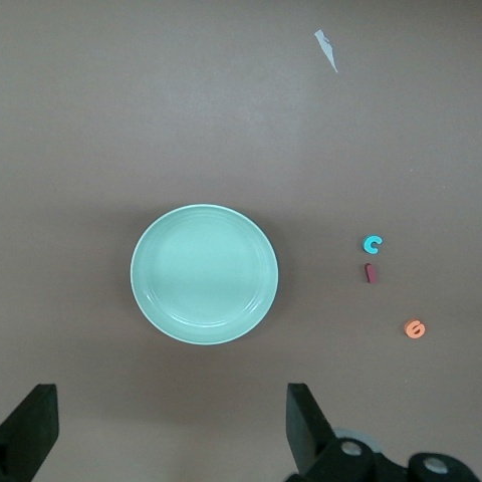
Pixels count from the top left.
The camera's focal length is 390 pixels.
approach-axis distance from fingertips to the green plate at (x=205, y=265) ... 38 cm
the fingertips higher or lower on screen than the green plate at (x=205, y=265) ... lower
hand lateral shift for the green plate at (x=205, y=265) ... 2 cm right
